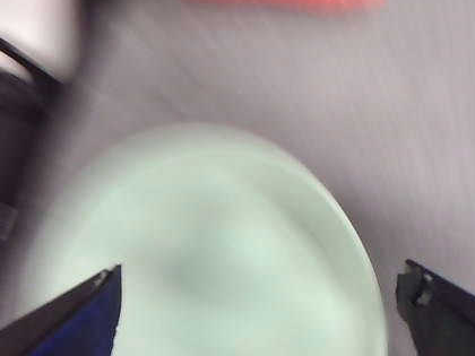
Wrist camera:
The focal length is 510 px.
Break down the path from the hand to the green plate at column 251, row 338 into its three gripper-frame parts. 0.5 centimeters left, 10.4 centimeters down and 10.9 centimeters forward, relative to the hand.
